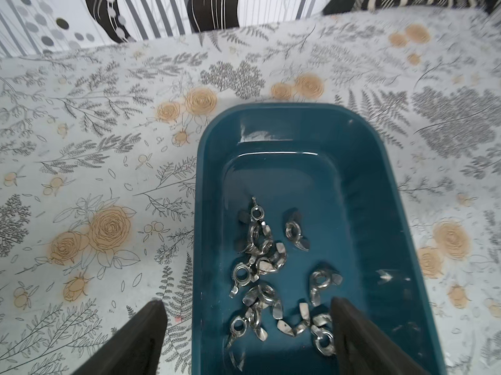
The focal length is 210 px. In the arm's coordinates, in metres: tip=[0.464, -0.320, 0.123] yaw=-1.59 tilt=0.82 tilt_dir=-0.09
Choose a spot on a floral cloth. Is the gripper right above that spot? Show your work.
Floral cloth: pixel (68, 157)
Going straight down, the gripper lands at: (233, 287)
Gap right in the image ≈ -0.183 m
Gap up in the image ≈ 0.126 m
Image right, in the arm's axes = (cos(yaw), sin(yaw)) = (cos(-1.59), sin(-1.59)) = (-0.019, -1.000)
Image up, in the arm's axes = (-sin(yaw), cos(yaw)) = (1.000, -0.019)
Move = gap right · image right + gap up · image up = -0.183 · (-0.019, -1.000) + 0.126 · (1.000, -0.019) = (0.129, 0.181) m
Target = tip + move = (0.464, -0.320) + (0.129, 0.181) = (0.593, -0.139) m
Distance to move = √(0.129² + 0.181²) = 0.222 m
Lined up (within 0.02 m)? 0.222 ≥ 0.02, so no
